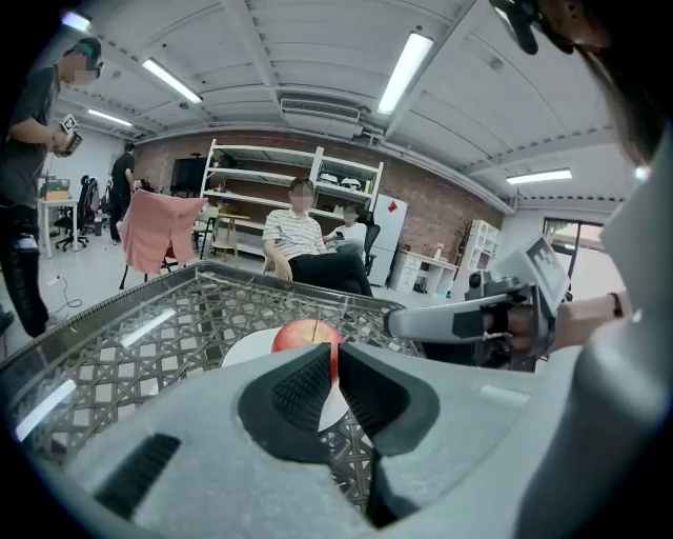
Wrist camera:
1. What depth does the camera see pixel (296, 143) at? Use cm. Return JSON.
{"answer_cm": 271.6}
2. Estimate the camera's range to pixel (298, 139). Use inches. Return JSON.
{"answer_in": 106.1}
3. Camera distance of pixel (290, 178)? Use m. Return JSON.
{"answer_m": 2.297}
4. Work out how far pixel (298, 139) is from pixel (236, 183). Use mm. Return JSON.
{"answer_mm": 1588}
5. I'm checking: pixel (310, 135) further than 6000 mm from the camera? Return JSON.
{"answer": false}
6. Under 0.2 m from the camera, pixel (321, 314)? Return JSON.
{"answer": false}
